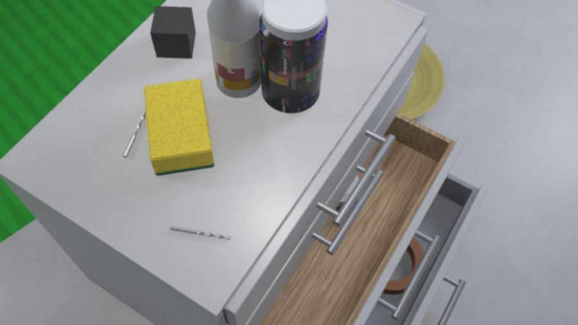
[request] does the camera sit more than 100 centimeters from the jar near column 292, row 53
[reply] no
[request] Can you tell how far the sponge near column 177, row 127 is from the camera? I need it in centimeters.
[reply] 59.7 centimeters
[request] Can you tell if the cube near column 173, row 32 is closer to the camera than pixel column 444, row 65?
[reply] yes
